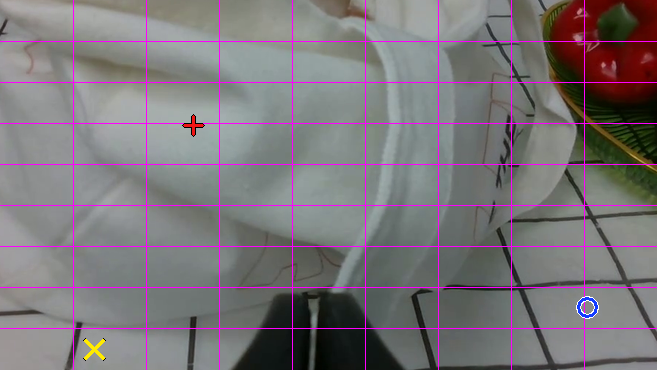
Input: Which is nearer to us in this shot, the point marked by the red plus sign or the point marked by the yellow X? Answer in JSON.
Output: {"result": "point marked by the red plus sign"}
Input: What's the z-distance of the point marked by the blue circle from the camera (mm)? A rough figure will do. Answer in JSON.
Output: {"result_mm": 290}
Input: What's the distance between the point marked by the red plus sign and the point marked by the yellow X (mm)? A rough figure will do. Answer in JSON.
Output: {"result_mm": 132}
